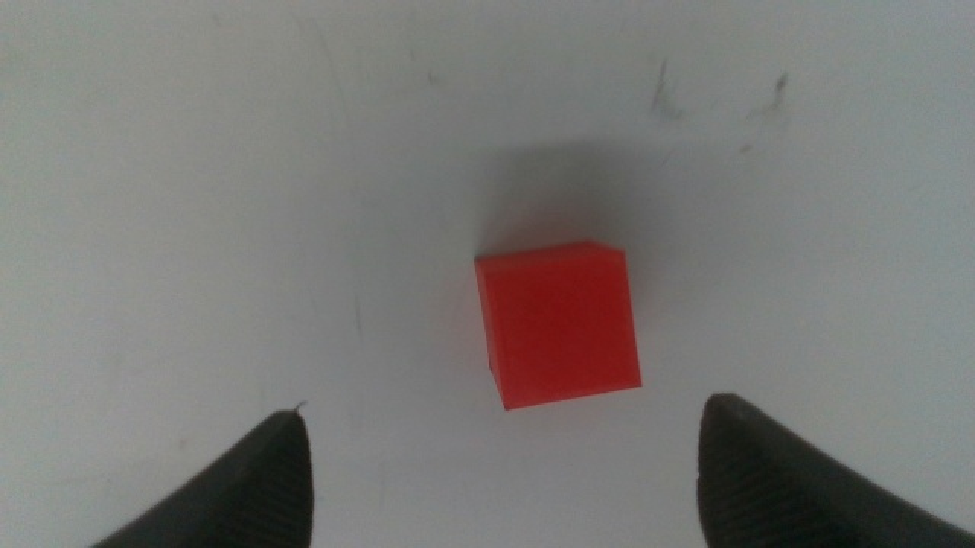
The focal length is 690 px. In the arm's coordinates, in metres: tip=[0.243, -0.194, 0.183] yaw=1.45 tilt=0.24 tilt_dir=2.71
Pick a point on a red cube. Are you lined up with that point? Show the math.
Red cube: pixel (556, 323)
Where the gripper would land: (473, 293)
Error right in the picture ≈ 0.026 m
Error up in the picture ≈ -0.005 m
Picture right, in the arm's axes = (cos(yaw), sin(yaw)) = (cos(1.45), sin(1.45)) = (0.121, 0.993)
Picture up, in the arm's axes = (-sin(yaw), cos(yaw)) = (-0.993, 0.121)
Move = error right · picture right + error up · picture up = 0.026 · (0.121, 0.993) + (-0.005) · (-0.993, 0.121) = (0.008, 0.025) m
Goal = tip + move = (0.243, -0.194) + (0.008, 0.025) = (0.251, -0.169) m
Length of the move = √(0.008² + 0.025²) = 0.026 m
Lined up (within 0.02 m)? 0.026 ≥ 0.02, so no
